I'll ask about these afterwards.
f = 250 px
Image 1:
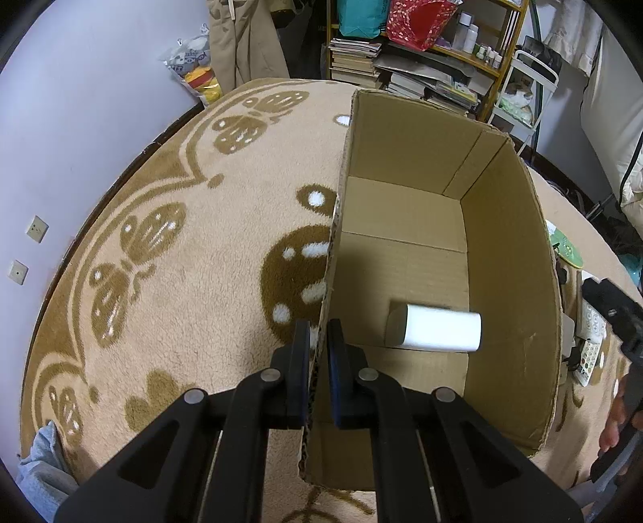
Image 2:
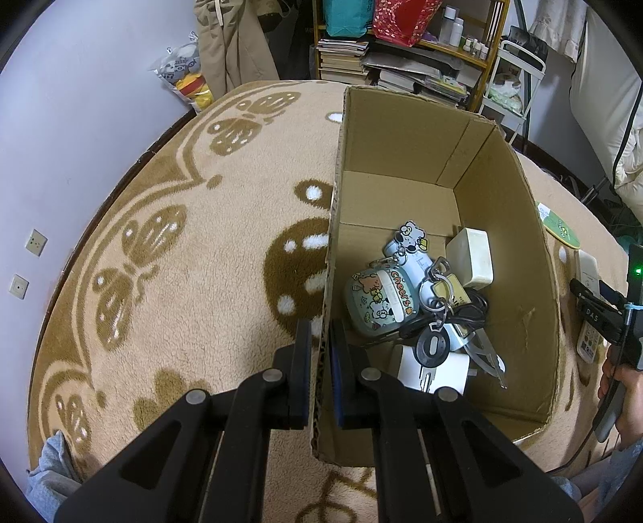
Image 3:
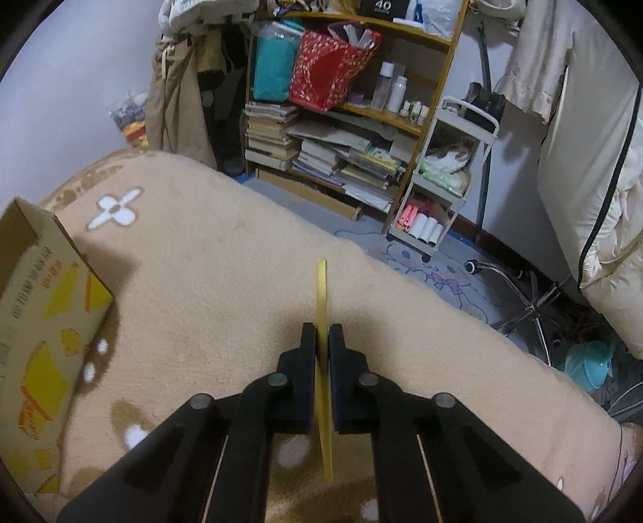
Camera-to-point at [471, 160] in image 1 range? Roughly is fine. 18 cm
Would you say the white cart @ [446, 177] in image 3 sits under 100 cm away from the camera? yes
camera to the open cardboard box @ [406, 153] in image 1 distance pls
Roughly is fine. 20 cm
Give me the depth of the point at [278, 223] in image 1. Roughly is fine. 24 cm
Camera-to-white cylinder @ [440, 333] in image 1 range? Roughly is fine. 14 cm
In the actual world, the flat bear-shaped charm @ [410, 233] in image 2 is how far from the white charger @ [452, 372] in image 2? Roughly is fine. 12 cm
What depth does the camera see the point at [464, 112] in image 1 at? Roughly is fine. 75 cm
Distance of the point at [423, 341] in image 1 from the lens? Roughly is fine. 15 cm
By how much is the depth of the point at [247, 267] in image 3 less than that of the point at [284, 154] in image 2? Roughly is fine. 5 cm
